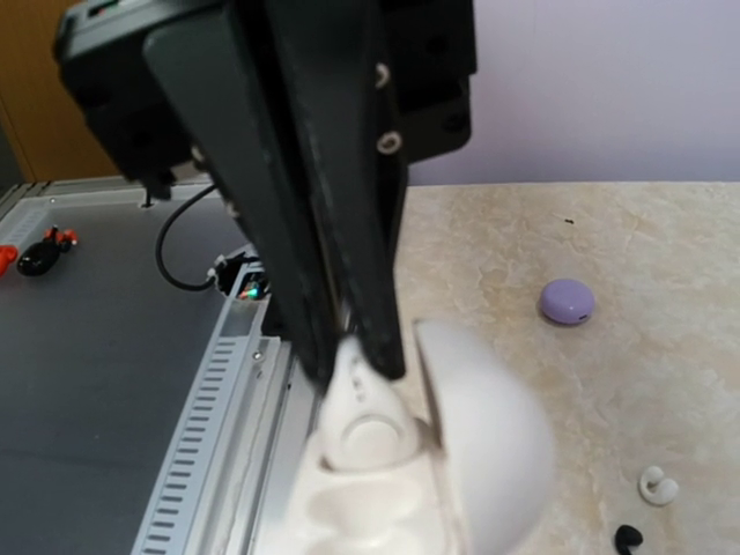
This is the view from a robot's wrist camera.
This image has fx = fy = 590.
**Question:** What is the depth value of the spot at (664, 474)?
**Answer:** ~38.2 cm.

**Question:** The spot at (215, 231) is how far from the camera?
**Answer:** ~69.3 cm.

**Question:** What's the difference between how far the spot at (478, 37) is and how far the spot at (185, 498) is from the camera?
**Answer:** ~24.4 cm.

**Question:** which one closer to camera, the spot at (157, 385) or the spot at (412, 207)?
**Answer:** The spot at (157, 385).

